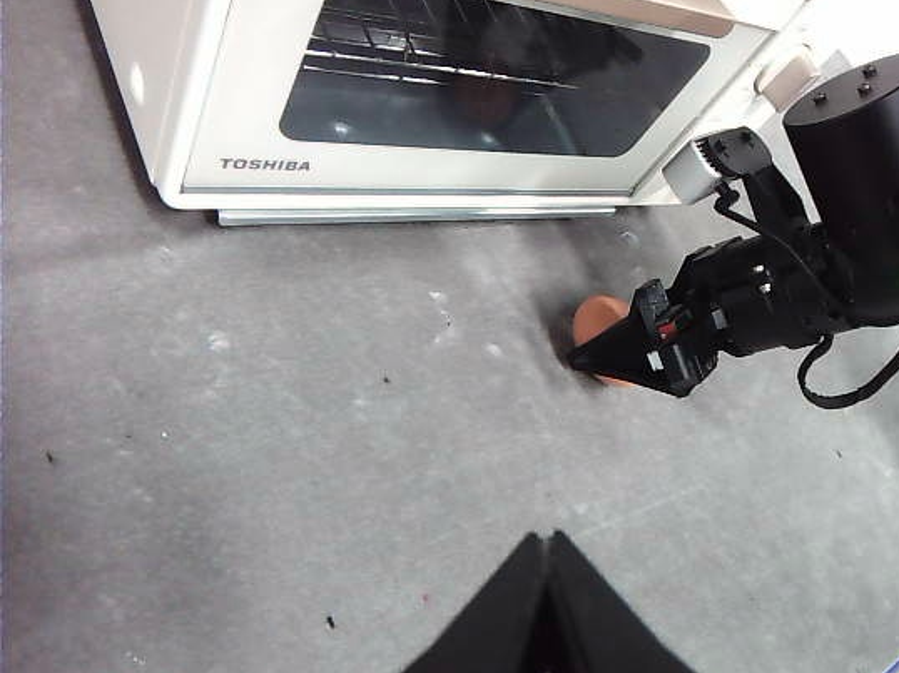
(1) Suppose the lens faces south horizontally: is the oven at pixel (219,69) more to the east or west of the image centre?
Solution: east
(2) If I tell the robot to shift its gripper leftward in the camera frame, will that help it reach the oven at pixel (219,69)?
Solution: yes
